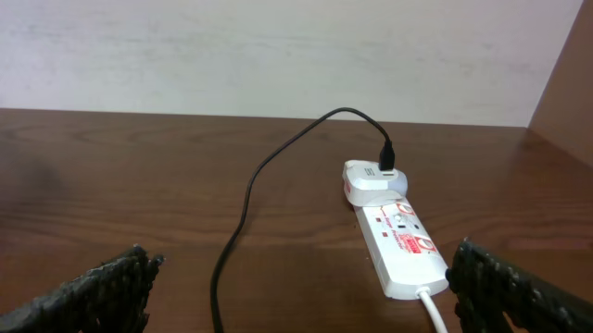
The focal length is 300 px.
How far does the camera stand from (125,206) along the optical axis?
0.360 m

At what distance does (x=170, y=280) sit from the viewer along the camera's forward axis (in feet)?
0.908

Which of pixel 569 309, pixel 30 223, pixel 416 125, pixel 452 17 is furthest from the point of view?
pixel 416 125

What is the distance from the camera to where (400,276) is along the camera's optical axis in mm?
266

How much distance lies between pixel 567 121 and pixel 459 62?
0.223 m

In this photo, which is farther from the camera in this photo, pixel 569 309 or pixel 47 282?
pixel 47 282

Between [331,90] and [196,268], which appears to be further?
[331,90]

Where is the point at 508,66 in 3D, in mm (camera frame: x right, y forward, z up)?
(421, 584, 194)

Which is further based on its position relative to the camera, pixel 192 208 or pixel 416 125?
pixel 416 125

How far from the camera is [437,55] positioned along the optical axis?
22.36 inches

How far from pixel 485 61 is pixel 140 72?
65.7 cm

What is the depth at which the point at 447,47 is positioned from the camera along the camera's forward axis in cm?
56.1

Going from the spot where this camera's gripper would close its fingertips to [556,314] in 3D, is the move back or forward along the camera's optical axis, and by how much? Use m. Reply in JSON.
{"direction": "back", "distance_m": 0.037}

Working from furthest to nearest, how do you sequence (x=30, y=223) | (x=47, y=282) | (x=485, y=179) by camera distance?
(x=485, y=179) → (x=30, y=223) → (x=47, y=282)

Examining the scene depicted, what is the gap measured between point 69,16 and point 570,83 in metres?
0.896

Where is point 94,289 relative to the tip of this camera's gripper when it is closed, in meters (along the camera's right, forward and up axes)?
(-0.047, -0.024, 0.005)

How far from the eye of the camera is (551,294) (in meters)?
0.062

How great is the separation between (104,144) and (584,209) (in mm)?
711

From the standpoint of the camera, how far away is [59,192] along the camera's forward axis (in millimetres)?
376

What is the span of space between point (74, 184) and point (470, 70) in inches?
27.41

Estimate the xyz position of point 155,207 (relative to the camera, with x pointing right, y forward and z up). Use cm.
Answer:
(-16.7, 36.2, -5.2)

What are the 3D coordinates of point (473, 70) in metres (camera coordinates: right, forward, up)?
(0.352, 0.585, 0.185)

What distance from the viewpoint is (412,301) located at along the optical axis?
0.270m

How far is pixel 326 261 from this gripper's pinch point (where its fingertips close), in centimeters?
22.2

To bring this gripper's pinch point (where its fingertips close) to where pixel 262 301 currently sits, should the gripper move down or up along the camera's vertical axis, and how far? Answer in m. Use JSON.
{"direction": "down", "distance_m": 0.085}

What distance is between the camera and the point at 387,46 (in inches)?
21.86

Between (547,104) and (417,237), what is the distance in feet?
1.702
